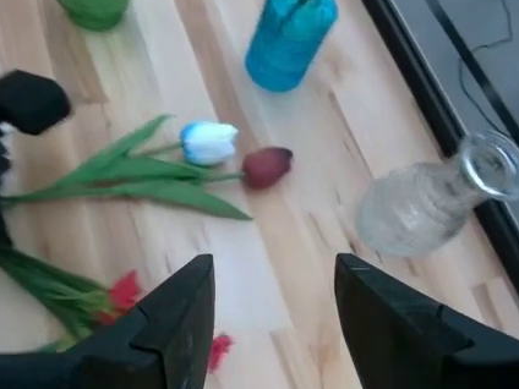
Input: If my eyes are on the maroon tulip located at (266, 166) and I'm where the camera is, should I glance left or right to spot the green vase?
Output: left
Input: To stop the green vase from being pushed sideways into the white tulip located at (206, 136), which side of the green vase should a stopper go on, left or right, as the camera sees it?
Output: right
